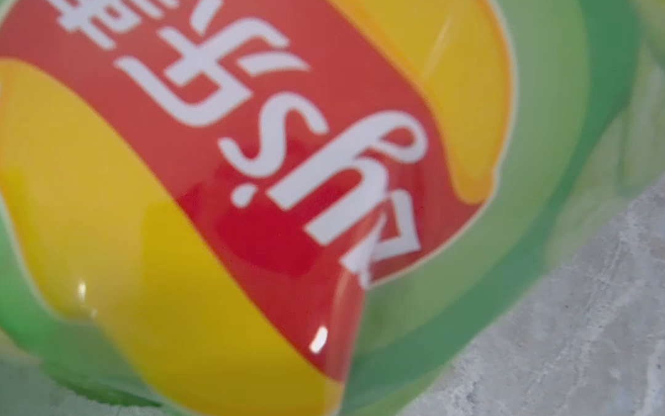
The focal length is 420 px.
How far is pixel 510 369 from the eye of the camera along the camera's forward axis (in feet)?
0.509

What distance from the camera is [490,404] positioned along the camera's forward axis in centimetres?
15.2

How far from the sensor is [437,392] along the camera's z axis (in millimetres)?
148

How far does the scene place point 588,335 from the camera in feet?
0.534

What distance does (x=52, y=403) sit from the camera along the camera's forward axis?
12.0 centimetres

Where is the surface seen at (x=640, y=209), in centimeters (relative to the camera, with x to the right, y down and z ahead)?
(11.1, 0.0, 17.2)

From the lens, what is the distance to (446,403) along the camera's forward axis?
149mm

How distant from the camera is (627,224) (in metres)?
0.170

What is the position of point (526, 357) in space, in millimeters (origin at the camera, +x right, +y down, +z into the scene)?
(65, 48, 157)

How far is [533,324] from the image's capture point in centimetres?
15.8

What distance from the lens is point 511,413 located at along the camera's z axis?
0.154 m
